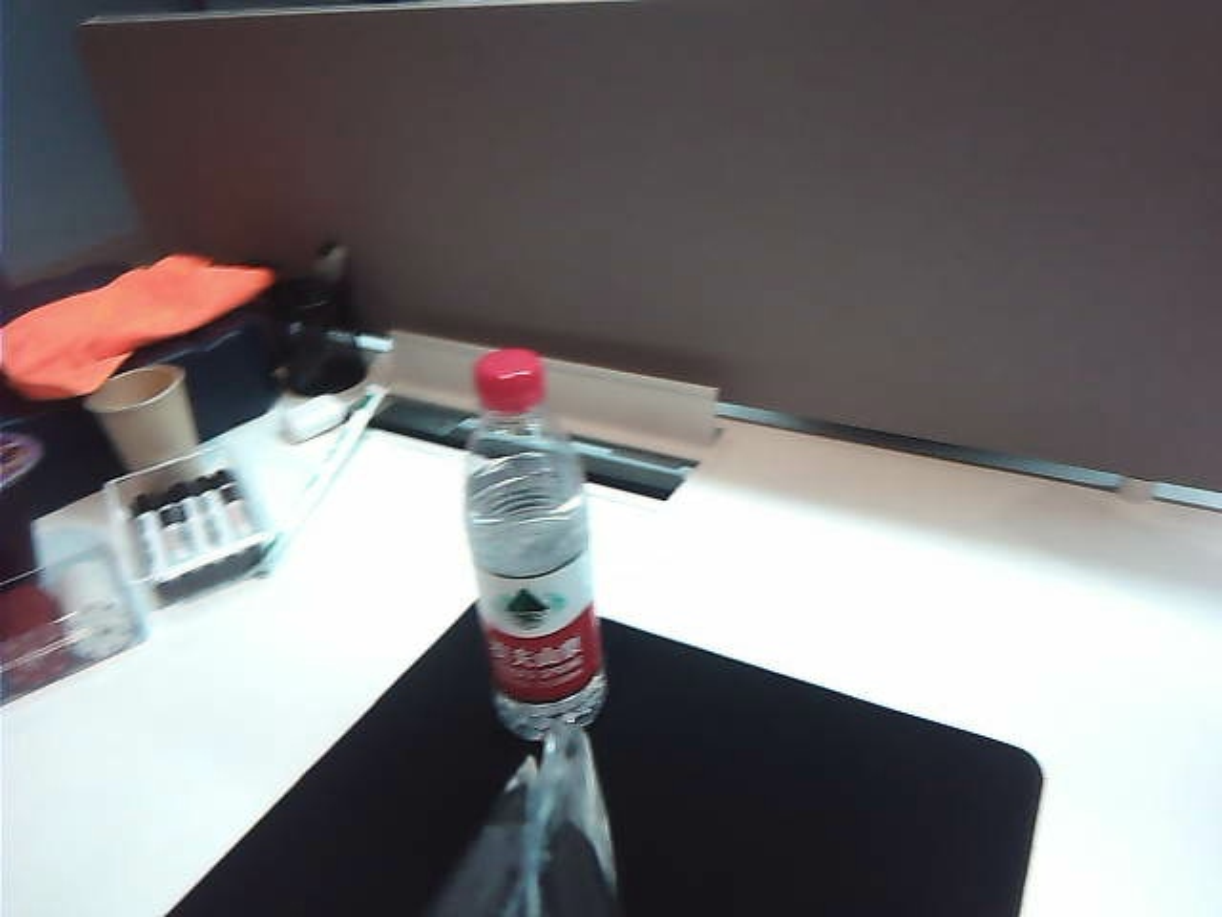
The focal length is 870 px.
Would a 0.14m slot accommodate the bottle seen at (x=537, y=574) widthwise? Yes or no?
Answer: Yes
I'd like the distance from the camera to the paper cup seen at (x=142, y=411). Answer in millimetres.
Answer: 709
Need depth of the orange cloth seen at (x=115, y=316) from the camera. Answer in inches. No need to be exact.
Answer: 32
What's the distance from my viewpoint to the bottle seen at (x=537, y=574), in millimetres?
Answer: 426
